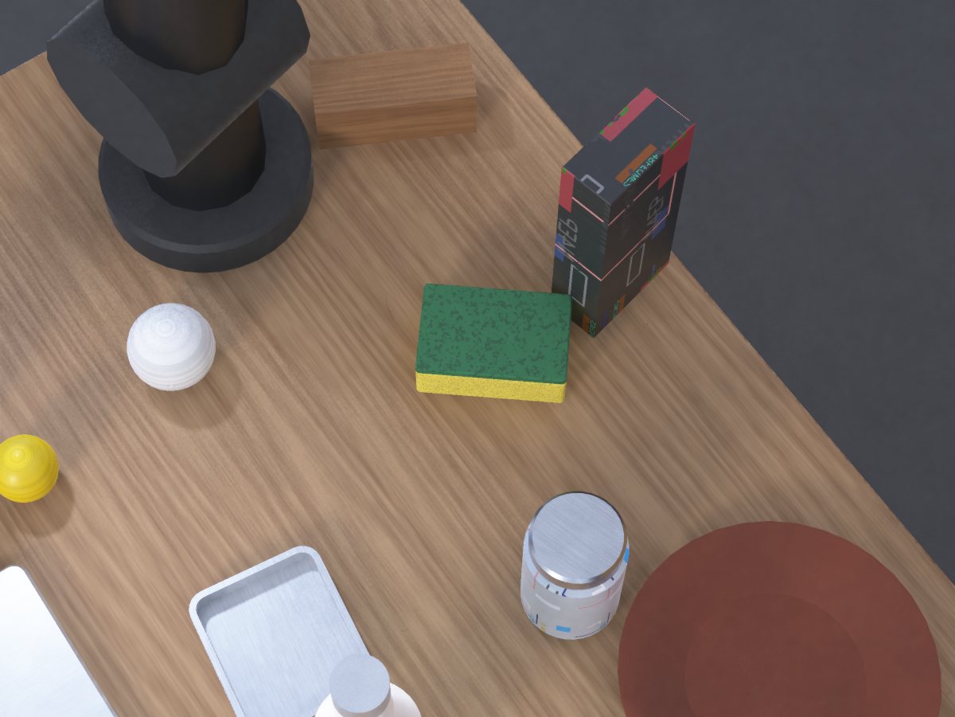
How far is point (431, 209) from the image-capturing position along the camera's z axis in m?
1.368

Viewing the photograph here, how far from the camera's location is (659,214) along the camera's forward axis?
1.257 m

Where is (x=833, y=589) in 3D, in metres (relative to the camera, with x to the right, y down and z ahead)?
(0.221, 0.143, 1.240)

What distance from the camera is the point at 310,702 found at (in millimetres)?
1214

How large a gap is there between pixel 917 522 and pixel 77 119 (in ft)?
3.318

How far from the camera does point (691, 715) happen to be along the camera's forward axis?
1210mm

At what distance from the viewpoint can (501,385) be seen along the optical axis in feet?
4.218

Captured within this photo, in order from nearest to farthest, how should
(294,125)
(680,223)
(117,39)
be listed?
1. (117,39)
2. (294,125)
3. (680,223)

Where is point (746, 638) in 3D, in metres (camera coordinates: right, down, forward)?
(0.166, 0.173, 1.232)

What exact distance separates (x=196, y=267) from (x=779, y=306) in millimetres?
941

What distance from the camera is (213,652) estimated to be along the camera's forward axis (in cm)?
121.4

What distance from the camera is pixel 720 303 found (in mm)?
2127

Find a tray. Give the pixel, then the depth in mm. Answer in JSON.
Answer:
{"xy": [276, 634], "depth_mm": 1233}

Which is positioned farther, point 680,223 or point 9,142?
point 680,223

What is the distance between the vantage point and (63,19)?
228.1 cm

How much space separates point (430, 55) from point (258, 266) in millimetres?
187

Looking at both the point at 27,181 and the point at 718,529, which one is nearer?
the point at 718,529

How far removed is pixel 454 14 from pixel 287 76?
5.10 inches
